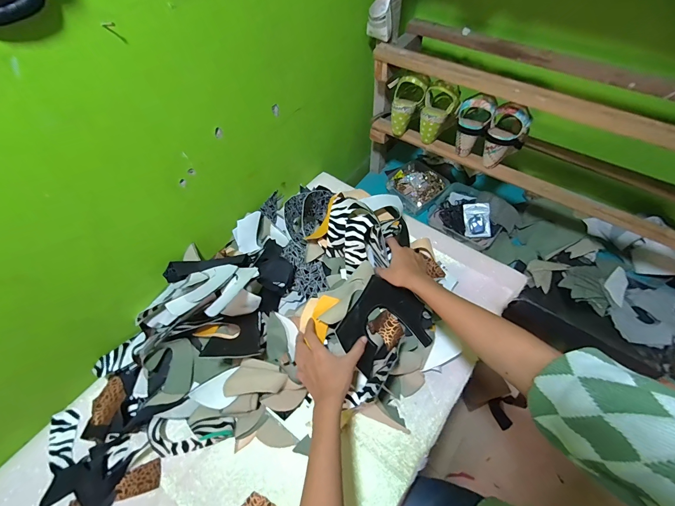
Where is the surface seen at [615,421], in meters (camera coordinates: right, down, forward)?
(0.220, 0.133, 0.252)

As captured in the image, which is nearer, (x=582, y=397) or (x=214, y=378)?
(x=582, y=397)

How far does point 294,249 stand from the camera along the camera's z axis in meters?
0.715

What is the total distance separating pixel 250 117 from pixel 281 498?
27.61 inches

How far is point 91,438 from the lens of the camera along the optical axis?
0.596 metres

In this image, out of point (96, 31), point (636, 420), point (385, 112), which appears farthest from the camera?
point (385, 112)

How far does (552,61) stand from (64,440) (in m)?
1.244

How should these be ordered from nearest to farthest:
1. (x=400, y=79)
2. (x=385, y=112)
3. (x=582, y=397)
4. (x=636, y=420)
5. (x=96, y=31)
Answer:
1. (x=636, y=420)
2. (x=582, y=397)
3. (x=96, y=31)
4. (x=400, y=79)
5. (x=385, y=112)

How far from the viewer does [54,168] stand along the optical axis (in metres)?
0.421

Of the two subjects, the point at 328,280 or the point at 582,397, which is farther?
the point at 328,280

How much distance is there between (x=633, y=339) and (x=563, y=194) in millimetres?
402

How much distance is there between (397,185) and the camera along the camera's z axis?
3.374 ft

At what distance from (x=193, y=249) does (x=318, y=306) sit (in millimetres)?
309

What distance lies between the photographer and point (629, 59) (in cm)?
76.6

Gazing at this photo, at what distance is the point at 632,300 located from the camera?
833mm

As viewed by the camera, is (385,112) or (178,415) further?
(385,112)

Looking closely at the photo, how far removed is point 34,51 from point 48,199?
18.0 centimetres

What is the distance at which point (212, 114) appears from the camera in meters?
0.570

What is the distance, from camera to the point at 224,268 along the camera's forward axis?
2.143 ft

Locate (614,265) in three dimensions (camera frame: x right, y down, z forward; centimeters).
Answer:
(76.5, 3.6, 88.0)

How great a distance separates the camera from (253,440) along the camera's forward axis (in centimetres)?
59.3

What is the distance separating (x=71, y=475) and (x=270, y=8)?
89.7cm

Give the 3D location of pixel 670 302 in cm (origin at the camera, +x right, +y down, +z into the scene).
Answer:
(87.0, 12.9, 83.4)
